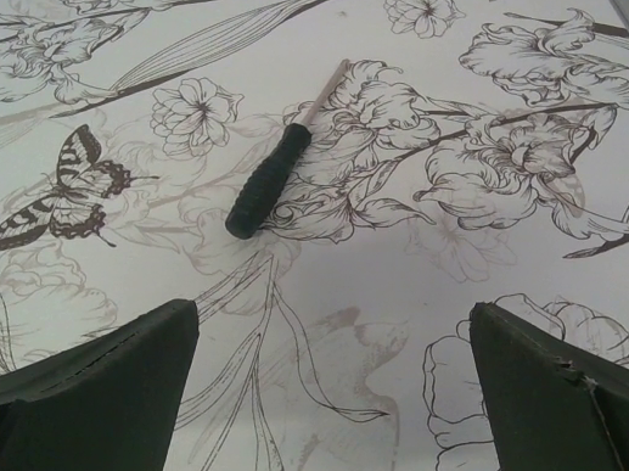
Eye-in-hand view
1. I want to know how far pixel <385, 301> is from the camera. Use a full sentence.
The range from the camera to pixel <385, 301> is 22.5 centimetres.
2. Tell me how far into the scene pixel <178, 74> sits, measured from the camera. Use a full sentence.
Pixel <178, 74> has a depth from the camera of 30.7 centimetres.
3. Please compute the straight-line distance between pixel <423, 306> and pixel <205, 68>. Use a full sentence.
The distance from pixel <423, 306> to pixel <205, 68> is 20.3 centimetres.
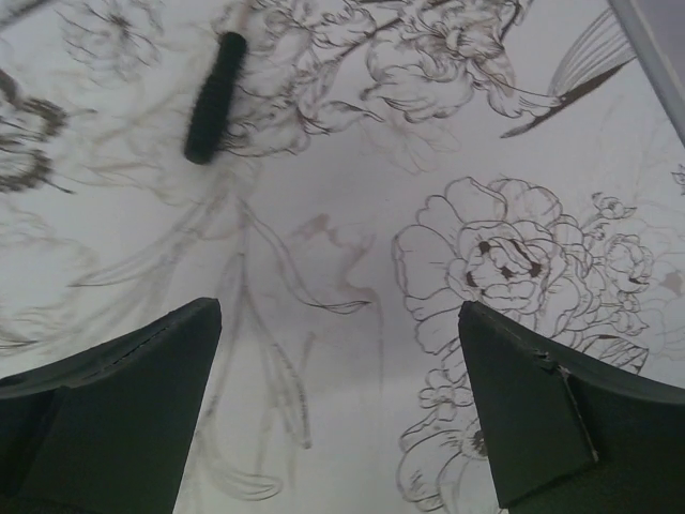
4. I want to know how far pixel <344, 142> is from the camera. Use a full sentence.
The range from the camera to pixel <344, 142> is 22.5 centimetres.
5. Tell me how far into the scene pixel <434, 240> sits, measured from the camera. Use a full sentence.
Pixel <434, 240> has a depth from the camera of 21.7 centimetres.
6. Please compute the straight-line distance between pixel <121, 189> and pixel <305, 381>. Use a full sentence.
The distance from pixel <121, 189> to pixel <305, 381> is 13.1 centimetres.
